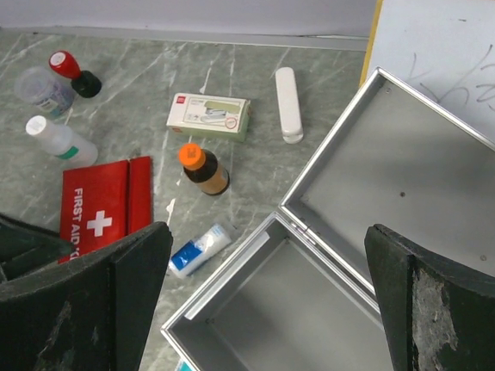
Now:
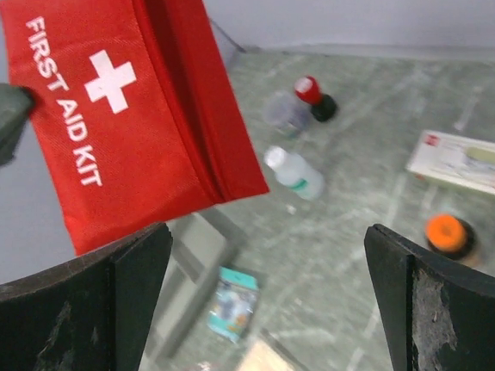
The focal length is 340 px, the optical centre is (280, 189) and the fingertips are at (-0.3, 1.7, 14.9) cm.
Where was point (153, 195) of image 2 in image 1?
out of view
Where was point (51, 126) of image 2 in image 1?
out of view
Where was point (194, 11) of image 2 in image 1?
out of view
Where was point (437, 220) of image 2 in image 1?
[185, 149]
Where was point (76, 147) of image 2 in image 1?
out of view
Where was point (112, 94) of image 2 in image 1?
out of view
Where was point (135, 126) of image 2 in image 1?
out of view
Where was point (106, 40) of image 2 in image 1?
out of view
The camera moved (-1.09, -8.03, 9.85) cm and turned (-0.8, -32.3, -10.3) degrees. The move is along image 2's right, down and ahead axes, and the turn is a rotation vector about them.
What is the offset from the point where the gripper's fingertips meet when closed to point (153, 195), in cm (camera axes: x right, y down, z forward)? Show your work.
Match in image 1: out of view, so can't triangulate
Depth ≈ 20.8 cm
Right of the camera = (x − centre x) × depth ÷ focal length = (153 − 280) × 20.8 ÷ 340 = -7.8 cm
Down from the camera = (y − centre y) × depth ÷ focal length = (195 − 189) × 20.8 ÷ 340 = 0.4 cm
From the fingertips = (right, down, depth) − fingertips = (-7.8, 0.4, 20.8) − (-0.3, 1.7, 14.9) = (-7.5, -1.3, 5.9) cm
Between the fingers? no
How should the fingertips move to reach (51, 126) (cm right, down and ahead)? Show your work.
Match in image 1: out of view, so can't triangulate
Depth ≈ 21.9 cm
Right of the camera ≈ -15.0 cm
Down from the camera ≈ -4.1 cm
From the fingertips = (right, down, depth) − fingertips = (-15.0, -4.1, 21.9) − (-0.3, 1.7, 14.9) = (-14.7, -5.8, 7.0) cm
Between the fingers? no
